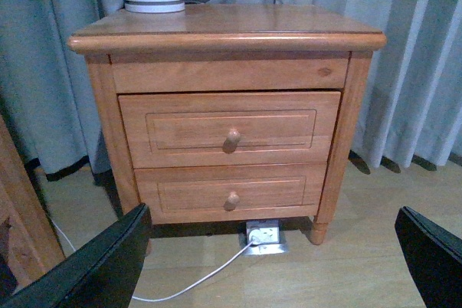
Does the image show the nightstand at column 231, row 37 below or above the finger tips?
above
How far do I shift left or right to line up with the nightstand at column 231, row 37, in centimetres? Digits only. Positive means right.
-2.8
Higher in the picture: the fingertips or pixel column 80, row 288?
the fingertips
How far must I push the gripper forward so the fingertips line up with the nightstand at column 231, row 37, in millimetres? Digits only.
378
